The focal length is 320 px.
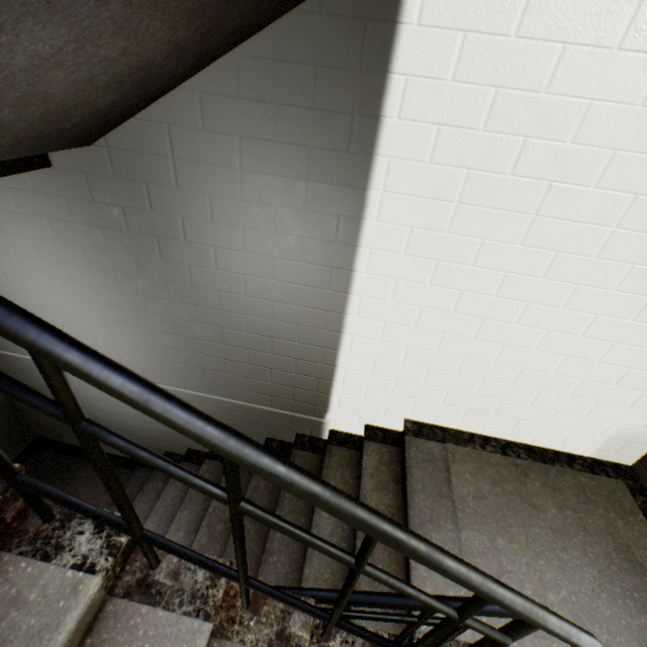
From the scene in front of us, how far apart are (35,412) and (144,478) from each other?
1503mm

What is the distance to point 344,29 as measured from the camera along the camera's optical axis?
4.61 feet

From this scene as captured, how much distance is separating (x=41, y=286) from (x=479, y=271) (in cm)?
324

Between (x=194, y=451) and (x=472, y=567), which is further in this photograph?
(x=194, y=451)

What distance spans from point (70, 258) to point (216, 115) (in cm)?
160

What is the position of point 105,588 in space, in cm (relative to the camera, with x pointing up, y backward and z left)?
(-79, -96, 65)

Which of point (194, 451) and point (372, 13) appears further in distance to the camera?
point (194, 451)

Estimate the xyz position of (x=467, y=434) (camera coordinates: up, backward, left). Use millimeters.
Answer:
(-916, -2676, -1192)

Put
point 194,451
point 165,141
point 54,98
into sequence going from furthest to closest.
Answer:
point 194,451
point 165,141
point 54,98

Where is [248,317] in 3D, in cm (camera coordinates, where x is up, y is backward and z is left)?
(4, -241, 56)

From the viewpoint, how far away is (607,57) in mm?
1317

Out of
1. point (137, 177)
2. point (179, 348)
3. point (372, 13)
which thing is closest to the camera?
point (372, 13)

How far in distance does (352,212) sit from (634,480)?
2.97 m

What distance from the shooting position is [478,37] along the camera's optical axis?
1.35m

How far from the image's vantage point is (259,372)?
2729mm

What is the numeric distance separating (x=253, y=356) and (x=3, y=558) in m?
1.81

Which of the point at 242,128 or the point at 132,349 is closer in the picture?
the point at 242,128

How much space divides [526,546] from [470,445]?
0.71 metres

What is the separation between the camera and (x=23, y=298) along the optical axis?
2.70 meters

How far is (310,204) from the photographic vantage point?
1.86 m

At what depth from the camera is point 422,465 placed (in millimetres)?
2402

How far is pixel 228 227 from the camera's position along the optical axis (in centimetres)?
203

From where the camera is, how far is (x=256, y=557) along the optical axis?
2418 mm
